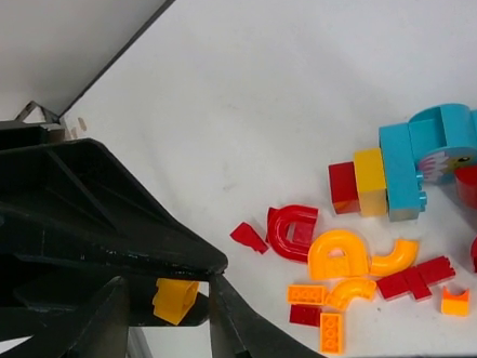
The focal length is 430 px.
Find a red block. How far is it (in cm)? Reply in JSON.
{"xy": [341, 174], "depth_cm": 32.6}
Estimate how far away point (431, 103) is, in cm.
34.8
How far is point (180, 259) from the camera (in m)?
0.15
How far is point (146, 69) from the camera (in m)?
0.56
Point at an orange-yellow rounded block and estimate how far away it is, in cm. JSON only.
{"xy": [403, 253], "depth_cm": 32.6}
